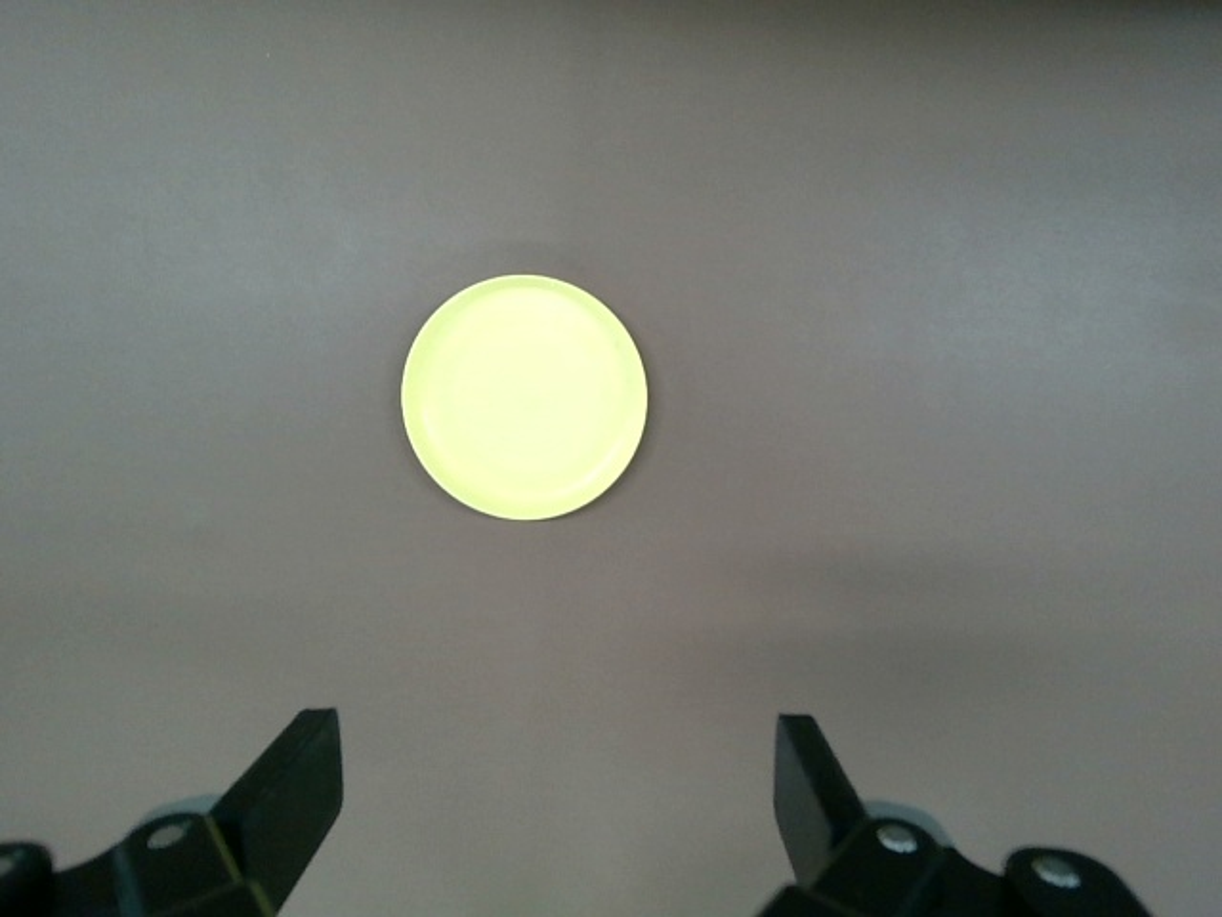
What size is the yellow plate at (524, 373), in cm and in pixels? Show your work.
Physical size: about 18.6 cm
Edge pixels: (401, 397), (646, 397)
Apparent size = 646 - 401 = 245 px
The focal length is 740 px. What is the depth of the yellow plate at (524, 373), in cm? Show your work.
Distance = focal length * physical size / apparent size = 740 * 18.6 / 245 = 56.2 cm
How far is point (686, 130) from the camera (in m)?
0.56
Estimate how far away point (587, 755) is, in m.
0.61
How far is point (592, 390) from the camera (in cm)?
57.3
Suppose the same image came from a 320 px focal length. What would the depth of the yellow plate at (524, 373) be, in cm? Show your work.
Distance = focal length * physical size / apparent size = 320 * 18.6 / 245 = 24.3 cm
